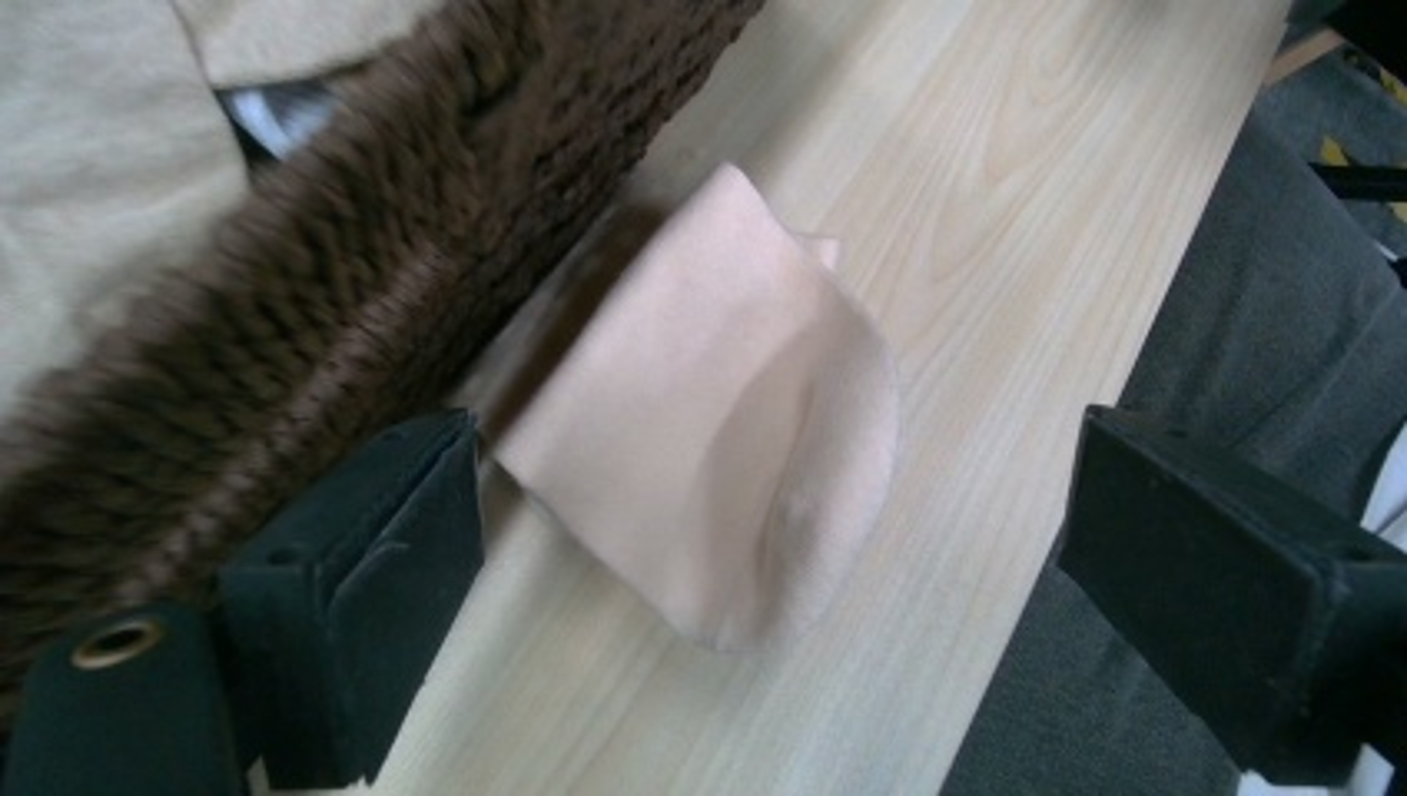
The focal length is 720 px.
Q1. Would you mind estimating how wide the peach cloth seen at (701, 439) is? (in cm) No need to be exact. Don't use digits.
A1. Seven centimetres.

